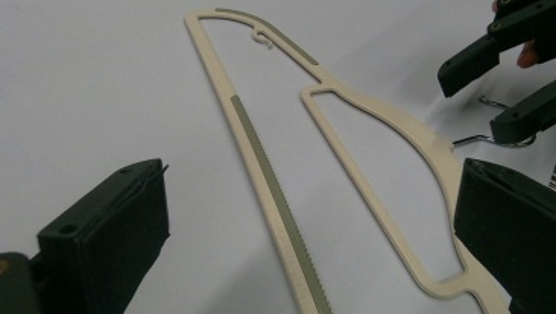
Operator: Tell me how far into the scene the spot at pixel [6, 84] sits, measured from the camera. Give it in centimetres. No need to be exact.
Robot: 21 cm.
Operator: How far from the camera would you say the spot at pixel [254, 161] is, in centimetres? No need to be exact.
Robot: 18 cm.
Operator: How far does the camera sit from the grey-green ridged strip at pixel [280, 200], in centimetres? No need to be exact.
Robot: 17 cm.
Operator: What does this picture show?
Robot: It shows a beige hanger on a pale surface with dark gripper fingers around it.
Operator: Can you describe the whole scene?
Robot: A beige clothes hanger with grey-green strips along its edges lies on a plain, pale surface. Dark gripper fingers reach in from the lower left and the right. At the upper right there is another pair of dark jaws, with a fingertip visible beside them, near the hanger's metal hook.
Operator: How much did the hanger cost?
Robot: I can't tell its price from the photo.
